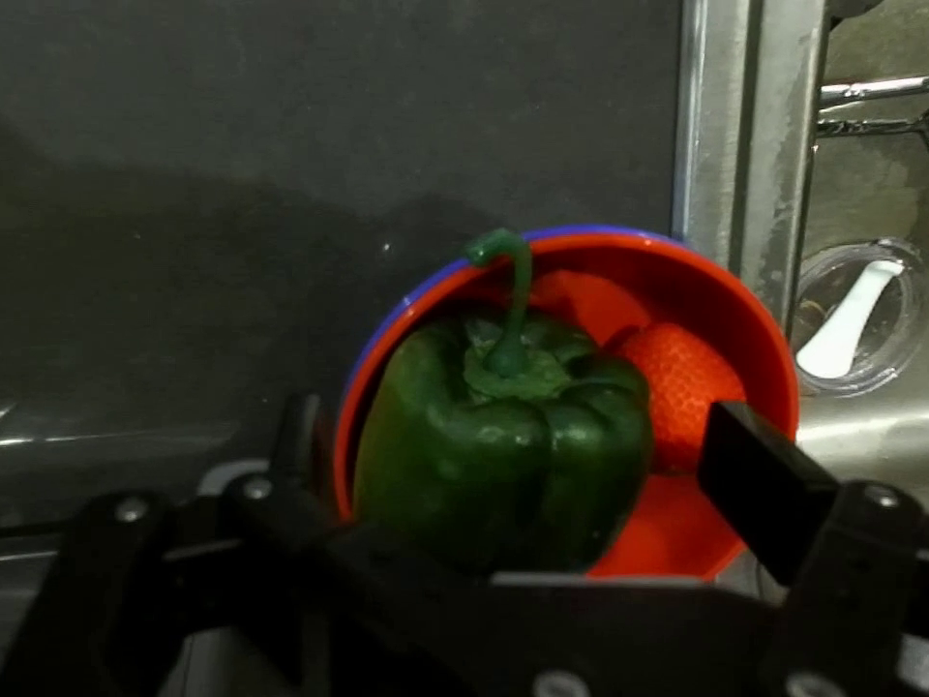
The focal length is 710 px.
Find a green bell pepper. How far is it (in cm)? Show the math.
Location: (503, 456)
Edges: (393, 354), (641, 482)
Apparent span = sqrt((641 - 393)^2 + (482 - 354)^2) = 279 px
Physical span: about 7.1 cm
Distance from the camera = focal length * physical span / apparent span = 710 * 7.1 / 279 = 18.1 cm
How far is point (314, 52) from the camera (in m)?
0.214
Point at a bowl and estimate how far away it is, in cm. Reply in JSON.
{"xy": [679, 540], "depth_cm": 22.5}
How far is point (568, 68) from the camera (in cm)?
22.0
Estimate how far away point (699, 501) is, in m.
0.226
